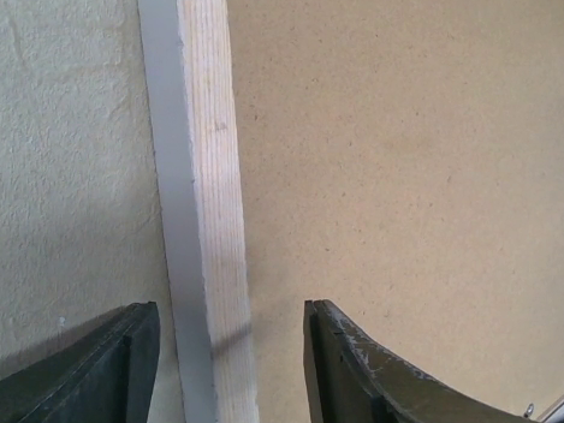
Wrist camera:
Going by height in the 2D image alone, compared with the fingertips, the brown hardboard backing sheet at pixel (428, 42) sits higher.
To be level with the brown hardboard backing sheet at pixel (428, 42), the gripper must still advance 4.5 in.
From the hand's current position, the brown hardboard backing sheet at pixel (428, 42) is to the right.
